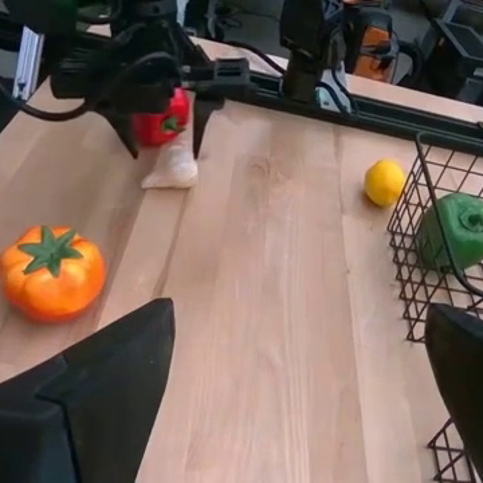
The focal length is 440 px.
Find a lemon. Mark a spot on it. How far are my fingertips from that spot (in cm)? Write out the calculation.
Where the fingertips would meet: pixel (306, 319), depth ≈ 10.9 cm
Lemon: pixel (385, 175), depth ≈ 54.5 cm
Forward = object depth - fingertip depth = 54.5 - 10.9 = 43.6 cm
Right of the fingertips ≈ 14.2 cm
Down from the fingertips ≈ -10.6 cm
Distance = √(forward² + right² + down²) = √(43.6² + 14.2² + (-10.6)²) = 47.1 cm
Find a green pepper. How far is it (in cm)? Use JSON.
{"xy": [459, 209], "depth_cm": 47.1}
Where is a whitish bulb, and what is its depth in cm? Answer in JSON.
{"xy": [176, 169], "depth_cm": 49.8}
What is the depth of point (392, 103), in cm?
72.8
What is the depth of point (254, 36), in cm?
283.7
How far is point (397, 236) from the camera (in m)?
0.537
